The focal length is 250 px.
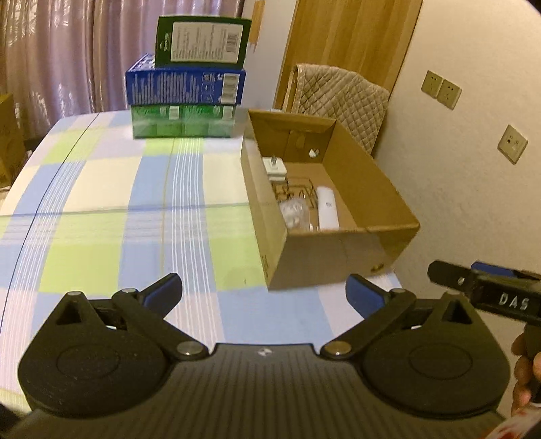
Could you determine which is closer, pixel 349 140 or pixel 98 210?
pixel 98 210

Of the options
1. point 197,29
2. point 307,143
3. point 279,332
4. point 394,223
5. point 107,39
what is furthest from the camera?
point 107,39

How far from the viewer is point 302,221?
355 mm

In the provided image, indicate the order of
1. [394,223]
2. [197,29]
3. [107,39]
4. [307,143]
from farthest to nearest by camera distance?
[107,39] > [307,143] > [197,29] > [394,223]

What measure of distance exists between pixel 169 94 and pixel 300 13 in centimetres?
47.9

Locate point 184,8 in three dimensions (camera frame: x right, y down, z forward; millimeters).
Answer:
(-453, -1162, 1010)

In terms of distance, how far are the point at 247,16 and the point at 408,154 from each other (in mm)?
1039

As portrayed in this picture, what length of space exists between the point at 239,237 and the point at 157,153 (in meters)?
0.306

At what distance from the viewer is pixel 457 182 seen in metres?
0.666

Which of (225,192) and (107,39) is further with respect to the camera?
(107,39)

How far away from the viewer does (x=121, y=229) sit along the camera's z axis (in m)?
0.382

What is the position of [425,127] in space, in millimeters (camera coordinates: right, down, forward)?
(598, -325, 761)

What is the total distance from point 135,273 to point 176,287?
261 mm

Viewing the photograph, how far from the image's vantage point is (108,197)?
0.424 meters

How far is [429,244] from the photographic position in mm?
803

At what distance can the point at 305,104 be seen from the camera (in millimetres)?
776

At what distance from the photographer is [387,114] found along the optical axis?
934mm

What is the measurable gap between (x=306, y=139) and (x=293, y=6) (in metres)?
0.477

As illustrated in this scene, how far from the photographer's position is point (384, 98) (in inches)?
32.32

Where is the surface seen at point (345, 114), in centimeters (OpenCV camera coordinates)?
(29.5, -36.4, 84.0)

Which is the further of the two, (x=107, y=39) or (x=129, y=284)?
(x=107, y=39)

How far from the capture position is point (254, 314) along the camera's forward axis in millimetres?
328

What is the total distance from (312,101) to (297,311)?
688mm
